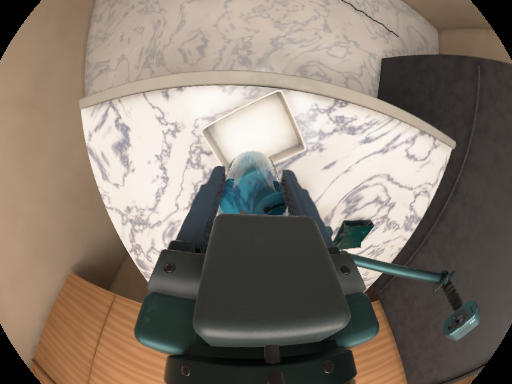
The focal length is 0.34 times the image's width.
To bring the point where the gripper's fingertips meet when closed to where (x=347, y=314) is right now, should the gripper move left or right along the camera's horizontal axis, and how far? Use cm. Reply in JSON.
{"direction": "right", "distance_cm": 2.0}

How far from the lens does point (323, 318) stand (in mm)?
25

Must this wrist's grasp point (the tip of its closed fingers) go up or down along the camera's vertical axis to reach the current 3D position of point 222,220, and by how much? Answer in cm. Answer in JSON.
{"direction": "down", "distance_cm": 2.4}

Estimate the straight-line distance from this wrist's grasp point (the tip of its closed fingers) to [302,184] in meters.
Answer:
0.279

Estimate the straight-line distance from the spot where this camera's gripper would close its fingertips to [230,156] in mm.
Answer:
224

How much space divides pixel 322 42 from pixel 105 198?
1.398m

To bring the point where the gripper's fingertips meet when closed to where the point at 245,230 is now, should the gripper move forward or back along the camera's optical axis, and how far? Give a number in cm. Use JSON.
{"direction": "back", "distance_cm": 12.3}

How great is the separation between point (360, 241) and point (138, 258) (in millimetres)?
873

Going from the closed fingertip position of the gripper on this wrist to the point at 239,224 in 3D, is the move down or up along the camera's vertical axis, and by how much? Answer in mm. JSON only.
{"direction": "down", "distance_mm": 25}

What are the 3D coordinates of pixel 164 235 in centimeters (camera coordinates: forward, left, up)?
(50.7, 30.2, -14.4)

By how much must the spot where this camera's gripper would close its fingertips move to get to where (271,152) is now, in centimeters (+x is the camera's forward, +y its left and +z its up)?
(20.6, -3.6, 7.1)

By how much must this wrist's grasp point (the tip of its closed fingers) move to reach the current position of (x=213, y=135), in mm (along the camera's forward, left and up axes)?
(182, 88, 104)

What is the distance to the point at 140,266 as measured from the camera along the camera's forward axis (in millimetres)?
619

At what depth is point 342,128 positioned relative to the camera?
0.346 m

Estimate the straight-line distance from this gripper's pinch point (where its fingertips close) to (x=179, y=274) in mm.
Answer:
127

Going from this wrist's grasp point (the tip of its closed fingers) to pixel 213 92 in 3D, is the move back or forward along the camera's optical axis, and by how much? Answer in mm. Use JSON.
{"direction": "forward", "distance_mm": 137}

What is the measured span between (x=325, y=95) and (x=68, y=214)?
1.773 m

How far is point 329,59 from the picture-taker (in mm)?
827

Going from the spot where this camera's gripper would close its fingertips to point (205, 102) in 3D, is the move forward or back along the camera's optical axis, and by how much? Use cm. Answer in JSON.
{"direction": "forward", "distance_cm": 14.7}

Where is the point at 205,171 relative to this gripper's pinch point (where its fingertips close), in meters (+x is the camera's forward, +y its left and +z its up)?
(0.228, 0.117, 0.032)
